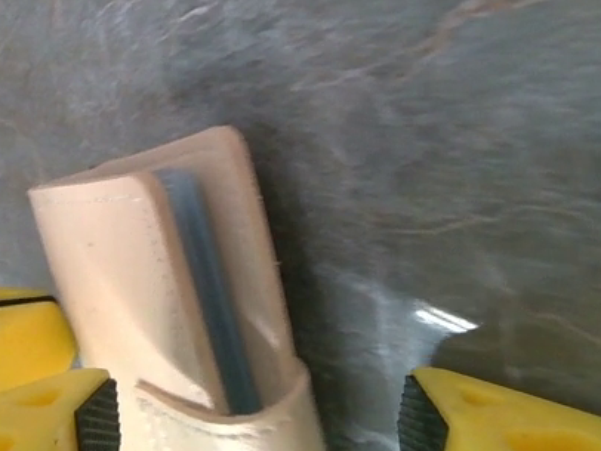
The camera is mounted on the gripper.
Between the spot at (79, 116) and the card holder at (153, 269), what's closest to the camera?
the card holder at (153, 269)
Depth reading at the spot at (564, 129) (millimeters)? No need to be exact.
about 72 millimeters
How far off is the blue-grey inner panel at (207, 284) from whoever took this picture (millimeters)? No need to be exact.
about 98 millimeters
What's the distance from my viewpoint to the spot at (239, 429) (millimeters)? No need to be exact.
about 95 millimeters
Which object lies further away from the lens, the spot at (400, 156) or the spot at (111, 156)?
the spot at (111, 156)
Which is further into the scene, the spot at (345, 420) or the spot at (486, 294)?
the spot at (345, 420)
